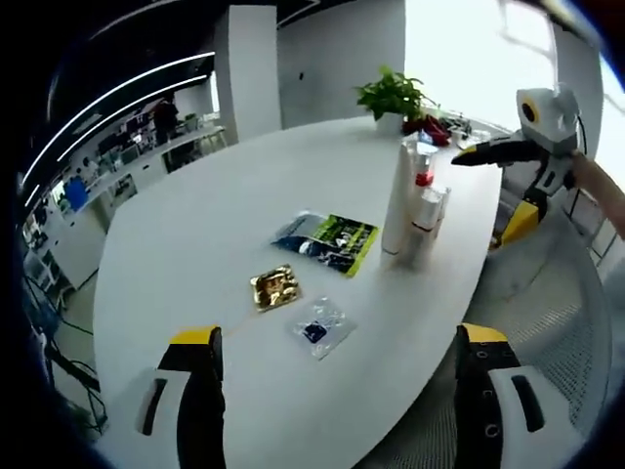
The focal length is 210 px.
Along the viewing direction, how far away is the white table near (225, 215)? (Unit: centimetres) 42.0
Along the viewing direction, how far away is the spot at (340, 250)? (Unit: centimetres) 32.5
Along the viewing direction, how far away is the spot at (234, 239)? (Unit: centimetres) 35.6
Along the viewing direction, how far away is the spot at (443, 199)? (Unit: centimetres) 23.1
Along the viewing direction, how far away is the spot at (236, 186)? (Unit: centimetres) 53.0
